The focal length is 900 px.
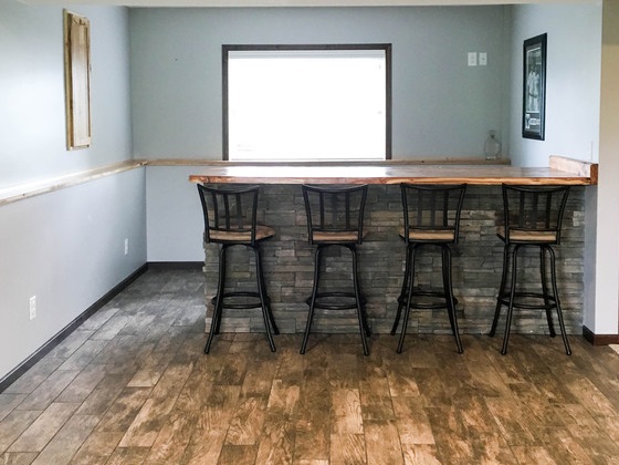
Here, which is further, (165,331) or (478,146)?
(478,146)

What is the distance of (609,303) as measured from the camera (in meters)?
5.38

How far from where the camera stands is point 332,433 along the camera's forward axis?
12.8 feet

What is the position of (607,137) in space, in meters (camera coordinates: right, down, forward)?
(1.72, -0.55, 5.21)

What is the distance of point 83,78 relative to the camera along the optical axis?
6.14m

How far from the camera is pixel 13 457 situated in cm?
361

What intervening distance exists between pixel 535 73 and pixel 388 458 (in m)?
3.90

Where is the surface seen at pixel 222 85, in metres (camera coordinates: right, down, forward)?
(-0.76, -1.28, 7.82)

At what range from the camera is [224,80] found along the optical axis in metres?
7.81

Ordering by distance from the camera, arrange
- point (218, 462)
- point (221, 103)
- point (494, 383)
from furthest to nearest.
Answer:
point (221, 103) → point (494, 383) → point (218, 462)

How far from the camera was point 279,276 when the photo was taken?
18.6 feet

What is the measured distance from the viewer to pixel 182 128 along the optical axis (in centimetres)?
791

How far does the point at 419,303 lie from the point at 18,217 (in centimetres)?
245

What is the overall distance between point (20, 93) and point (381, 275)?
7.88ft

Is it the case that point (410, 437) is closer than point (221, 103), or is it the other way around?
point (410, 437)

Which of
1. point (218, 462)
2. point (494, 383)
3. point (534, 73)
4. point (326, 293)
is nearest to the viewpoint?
point (218, 462)

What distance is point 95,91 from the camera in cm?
659

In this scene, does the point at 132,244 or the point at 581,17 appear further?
the point at 132,244

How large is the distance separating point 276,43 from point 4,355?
4.10m

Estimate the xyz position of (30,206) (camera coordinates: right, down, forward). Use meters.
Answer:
(-1.54, -0.14, 4.92)

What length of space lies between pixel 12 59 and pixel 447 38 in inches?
162

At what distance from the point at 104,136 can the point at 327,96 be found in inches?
80.1

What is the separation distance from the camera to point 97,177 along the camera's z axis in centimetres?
635
